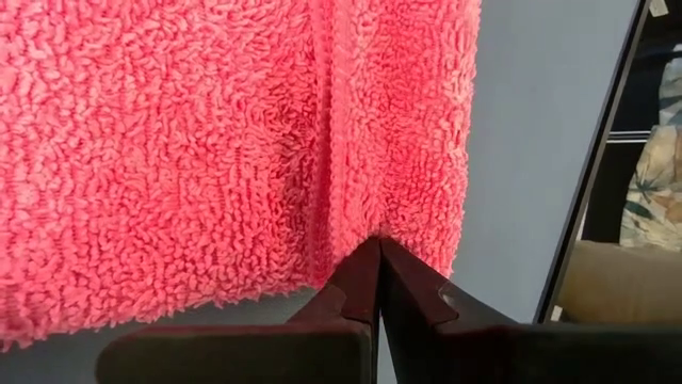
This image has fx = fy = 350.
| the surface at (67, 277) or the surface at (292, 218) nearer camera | The surface at (67, 277) |
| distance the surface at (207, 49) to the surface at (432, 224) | 3.2 inches |
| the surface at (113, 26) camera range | 3.0 inches |
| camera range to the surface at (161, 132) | 3.3 inches |
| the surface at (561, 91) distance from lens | 6.6 inches |
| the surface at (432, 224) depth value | 4.4 inches |
